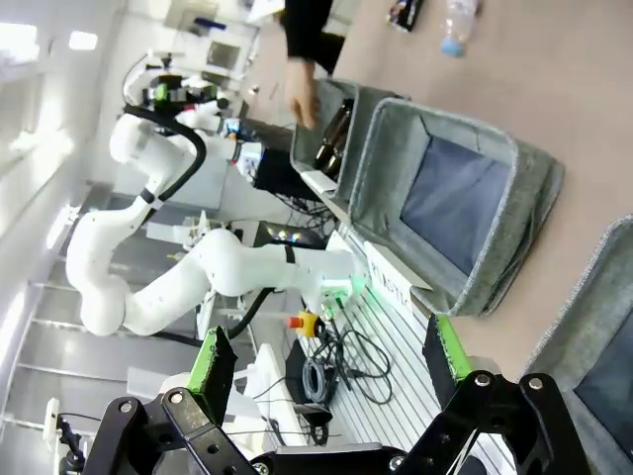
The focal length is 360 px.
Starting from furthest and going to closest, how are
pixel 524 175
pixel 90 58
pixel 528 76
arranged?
1. pixel 90 58
2. pixel 528 76
3. pixel 524 175

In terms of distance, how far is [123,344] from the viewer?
2.88m

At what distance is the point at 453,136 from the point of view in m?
0.50

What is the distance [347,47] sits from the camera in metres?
0.88

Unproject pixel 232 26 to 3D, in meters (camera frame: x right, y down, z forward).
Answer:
(-1.283, -3.330, 4.715)

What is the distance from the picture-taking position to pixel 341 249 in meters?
1.00

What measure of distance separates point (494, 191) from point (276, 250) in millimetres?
586

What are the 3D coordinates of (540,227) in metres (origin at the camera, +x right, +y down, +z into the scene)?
(0.263, -0.021, 0.369)

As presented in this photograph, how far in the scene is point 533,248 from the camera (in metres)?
0.38

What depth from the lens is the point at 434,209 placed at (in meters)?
0.54

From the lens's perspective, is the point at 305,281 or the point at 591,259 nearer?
the point at 591,259

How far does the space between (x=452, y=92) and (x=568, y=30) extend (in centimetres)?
23.0

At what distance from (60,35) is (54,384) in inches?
124.54

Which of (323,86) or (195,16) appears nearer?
(323,86)

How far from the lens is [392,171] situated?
0.60m

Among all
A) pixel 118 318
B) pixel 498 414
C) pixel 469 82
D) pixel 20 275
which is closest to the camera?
pixel 498 414

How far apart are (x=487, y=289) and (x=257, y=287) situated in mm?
617

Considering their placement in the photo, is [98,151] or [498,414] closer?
[498,414]

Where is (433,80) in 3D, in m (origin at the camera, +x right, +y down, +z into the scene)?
(0.207, -0.291, 0.574)

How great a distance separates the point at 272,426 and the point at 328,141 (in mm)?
873

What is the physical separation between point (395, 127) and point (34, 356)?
10.675 ft

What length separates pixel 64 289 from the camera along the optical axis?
304.5 centimetres

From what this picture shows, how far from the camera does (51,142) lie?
118.31 inches
